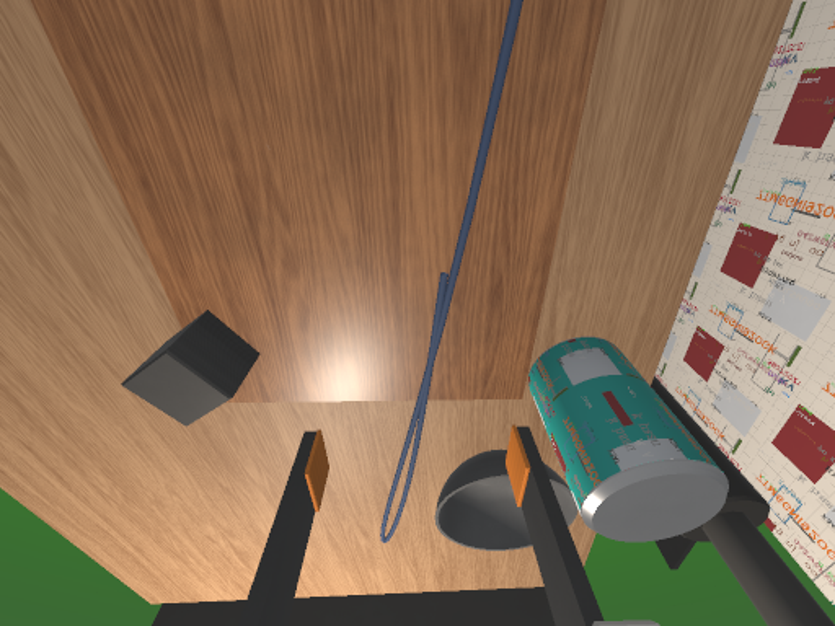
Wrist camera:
Q1. How far forward along the gripper's axis does the cube sit relative to the gripper's fingertips?
A1. 7.8 centimetres.

Q2. Which way is the can from the gripper, left or right?
A2. Right for the can.

Q3. Determine whether the surface at (x=402, y=364) or the bowl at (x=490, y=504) is closer to the gripper's fingertip.
A3. Looks like the surface at (x=402, y=364).

